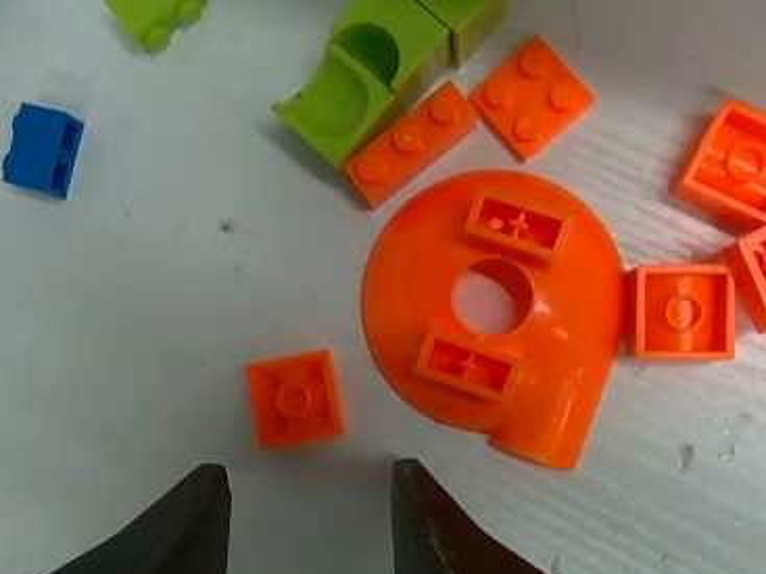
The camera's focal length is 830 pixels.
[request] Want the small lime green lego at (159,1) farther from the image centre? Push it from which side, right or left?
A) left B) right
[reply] B
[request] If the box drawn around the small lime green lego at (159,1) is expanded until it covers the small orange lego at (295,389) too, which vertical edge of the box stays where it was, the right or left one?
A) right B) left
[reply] B
